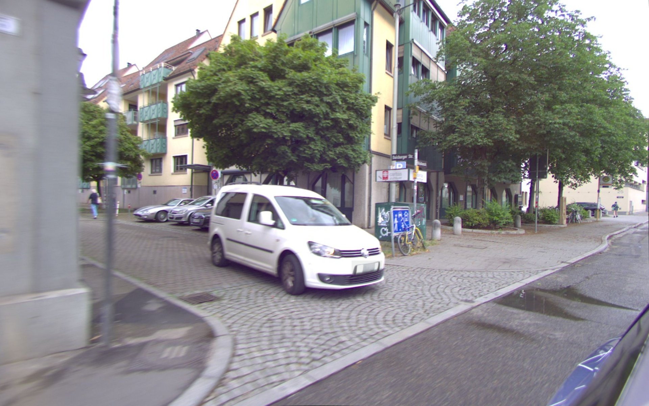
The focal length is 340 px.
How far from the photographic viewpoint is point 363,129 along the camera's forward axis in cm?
1213

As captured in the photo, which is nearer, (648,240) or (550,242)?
(550,242)

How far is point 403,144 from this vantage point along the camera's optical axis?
17.2 meters

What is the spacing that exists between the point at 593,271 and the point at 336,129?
8.05 m

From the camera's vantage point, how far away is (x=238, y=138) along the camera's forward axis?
11297mm

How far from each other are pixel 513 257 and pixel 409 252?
2659mm

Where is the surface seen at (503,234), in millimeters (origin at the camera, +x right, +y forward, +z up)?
(7514, 13727, -1405)

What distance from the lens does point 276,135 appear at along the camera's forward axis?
34.5 feet

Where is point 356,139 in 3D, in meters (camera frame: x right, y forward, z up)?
(1.36, 12.51, 2.13)

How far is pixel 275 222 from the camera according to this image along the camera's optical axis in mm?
5737

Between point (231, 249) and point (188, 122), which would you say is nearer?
point (231, 249)

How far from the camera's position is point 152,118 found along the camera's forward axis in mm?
27700

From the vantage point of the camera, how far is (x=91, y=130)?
2203 cm

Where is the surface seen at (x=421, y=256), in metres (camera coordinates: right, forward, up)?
(2.72, 9.04, -1.49)

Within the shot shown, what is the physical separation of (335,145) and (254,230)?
267 inches

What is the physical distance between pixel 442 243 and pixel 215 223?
7.60 m

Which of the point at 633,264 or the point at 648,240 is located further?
the point at 648,240

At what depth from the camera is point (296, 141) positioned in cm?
1306

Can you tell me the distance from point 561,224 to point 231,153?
19020mm

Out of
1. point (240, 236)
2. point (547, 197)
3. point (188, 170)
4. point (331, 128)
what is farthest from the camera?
point (547, 197)

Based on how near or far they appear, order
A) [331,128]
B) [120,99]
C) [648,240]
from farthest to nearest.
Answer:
[648,240] > [331,128] > [120,99]

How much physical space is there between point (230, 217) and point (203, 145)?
871cm

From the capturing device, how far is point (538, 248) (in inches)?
415
